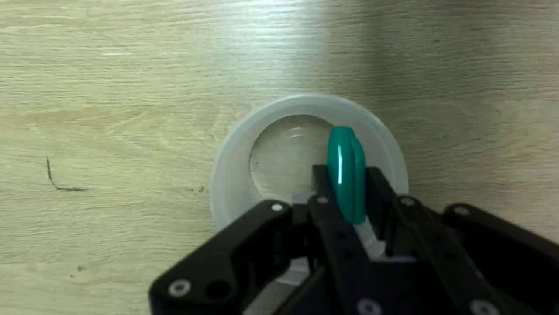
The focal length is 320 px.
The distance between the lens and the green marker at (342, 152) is 16cm.
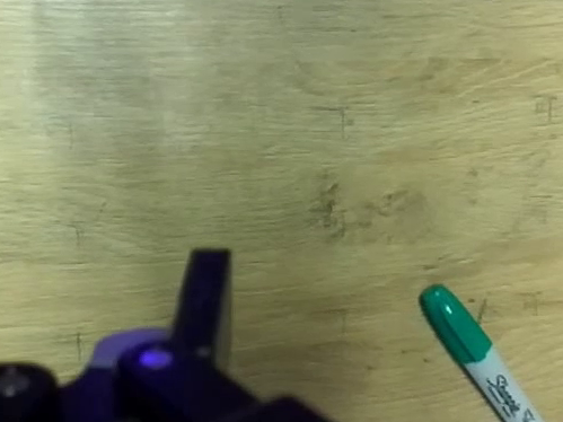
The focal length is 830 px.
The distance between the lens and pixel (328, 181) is 48cm.
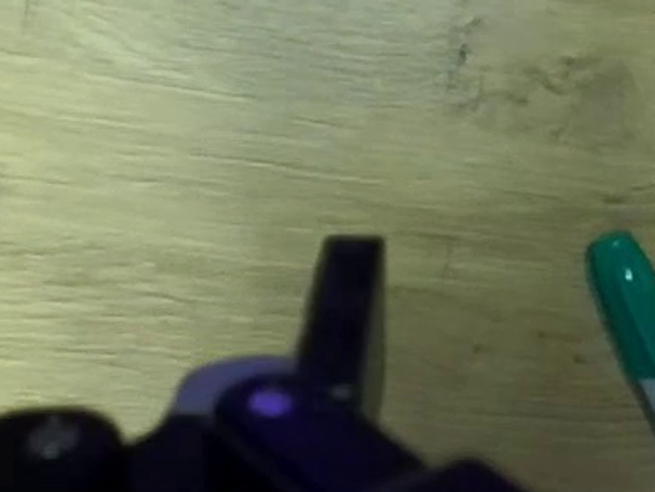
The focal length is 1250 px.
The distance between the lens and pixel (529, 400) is 44cm.
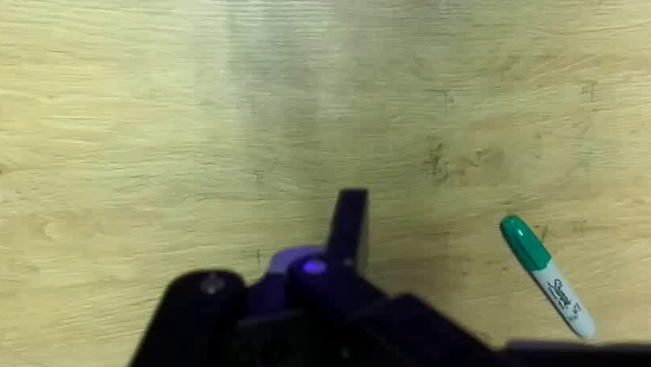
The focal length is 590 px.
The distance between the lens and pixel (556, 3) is 45cm.
